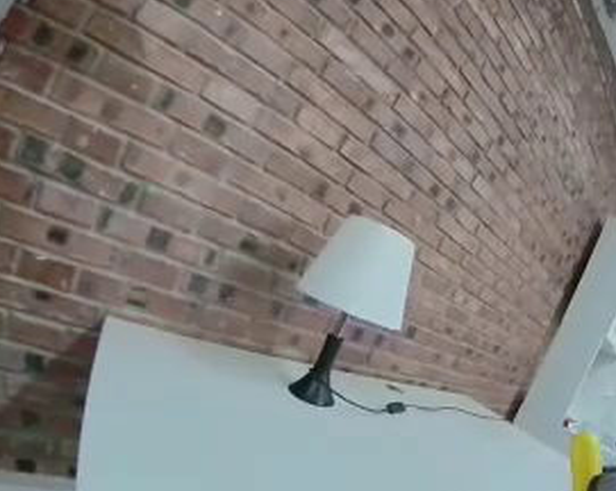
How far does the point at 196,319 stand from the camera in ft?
2.56

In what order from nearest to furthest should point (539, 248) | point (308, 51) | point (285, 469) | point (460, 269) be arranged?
1. point (285, 469)
2. point (308, 51)
3. point (460, 269)
4. point (539, 248)

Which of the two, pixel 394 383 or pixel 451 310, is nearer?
pixel 394 383

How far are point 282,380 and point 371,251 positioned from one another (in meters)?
0.34

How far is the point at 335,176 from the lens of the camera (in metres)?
0.86

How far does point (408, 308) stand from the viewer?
40.10 inches

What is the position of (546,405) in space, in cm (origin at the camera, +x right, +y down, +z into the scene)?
(114.2, 77.5, 127.8)

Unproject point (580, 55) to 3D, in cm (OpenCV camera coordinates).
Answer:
(104.4, -92.2, 115.2)

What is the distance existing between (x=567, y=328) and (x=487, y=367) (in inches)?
22.03

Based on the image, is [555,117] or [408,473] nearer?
[408,473]

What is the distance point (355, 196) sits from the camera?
88.6 centimetres

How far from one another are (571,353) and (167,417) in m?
1.72

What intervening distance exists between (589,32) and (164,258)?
5.892 feet

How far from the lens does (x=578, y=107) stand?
1212mm

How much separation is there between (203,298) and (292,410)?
31.5cm

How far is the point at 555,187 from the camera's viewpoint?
124.5 cm

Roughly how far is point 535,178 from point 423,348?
2.678ft

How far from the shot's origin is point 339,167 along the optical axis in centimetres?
85.7

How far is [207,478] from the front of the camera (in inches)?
13.88

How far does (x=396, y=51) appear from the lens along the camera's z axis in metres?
0.85

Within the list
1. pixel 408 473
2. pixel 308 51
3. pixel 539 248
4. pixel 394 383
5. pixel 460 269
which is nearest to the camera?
pixel 408 473

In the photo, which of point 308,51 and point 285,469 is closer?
point 285,469

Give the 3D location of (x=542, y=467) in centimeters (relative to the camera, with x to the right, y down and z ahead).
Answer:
(59.1, 59.2, 63.7)
